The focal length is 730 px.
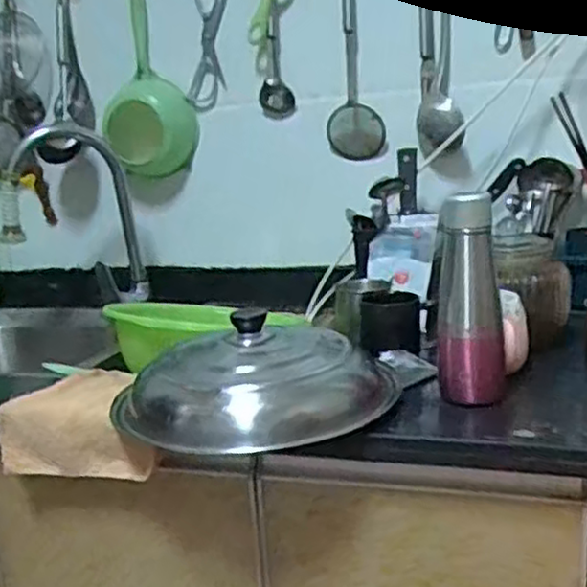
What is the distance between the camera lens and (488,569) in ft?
2.377

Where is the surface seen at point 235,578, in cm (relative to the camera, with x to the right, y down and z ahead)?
(-7.1, 34.9, 88.4)

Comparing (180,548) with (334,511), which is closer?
(334,511)

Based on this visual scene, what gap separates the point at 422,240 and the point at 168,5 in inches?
25.00

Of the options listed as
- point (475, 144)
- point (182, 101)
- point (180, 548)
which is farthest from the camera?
point (182, 101)

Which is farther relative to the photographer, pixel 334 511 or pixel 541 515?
pixel 334 511

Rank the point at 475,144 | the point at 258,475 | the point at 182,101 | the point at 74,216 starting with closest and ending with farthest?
the point at 258,475, the point at 475,144, the point at 182,101, the point at 74,216

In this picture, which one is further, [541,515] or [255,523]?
[255,523]

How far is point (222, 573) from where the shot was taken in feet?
2.930

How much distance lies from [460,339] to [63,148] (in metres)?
0.854

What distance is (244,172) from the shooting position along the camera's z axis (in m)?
1.395

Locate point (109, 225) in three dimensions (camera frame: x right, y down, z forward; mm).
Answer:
(-389, -143, 1544)

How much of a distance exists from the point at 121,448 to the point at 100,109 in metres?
0.835

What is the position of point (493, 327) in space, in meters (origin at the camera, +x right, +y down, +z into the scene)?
(0.211, 0.037, 0.777)

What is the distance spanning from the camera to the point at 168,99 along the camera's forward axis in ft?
4.341

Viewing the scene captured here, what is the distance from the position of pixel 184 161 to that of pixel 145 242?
16.8 cm

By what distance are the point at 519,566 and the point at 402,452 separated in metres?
0.159

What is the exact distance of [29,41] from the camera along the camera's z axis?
4.581ft

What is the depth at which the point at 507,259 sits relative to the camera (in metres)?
0.943

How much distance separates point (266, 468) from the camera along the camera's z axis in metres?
0.794

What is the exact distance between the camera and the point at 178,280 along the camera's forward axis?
134.9 centimetres

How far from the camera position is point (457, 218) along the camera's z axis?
2.492 ft

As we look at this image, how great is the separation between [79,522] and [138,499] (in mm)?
110
